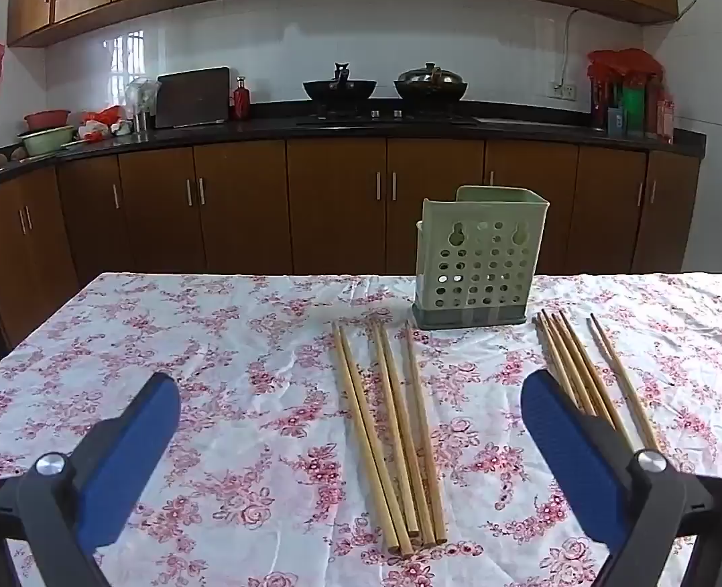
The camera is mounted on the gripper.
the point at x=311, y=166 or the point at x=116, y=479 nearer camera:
the point at x=116, y=479
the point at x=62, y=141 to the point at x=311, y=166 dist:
1.50 m
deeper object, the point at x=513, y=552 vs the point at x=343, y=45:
the point at x=343, y=45
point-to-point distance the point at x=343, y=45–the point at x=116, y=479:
2.07 m
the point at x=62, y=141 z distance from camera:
1.69 m
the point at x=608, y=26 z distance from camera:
1.60 m
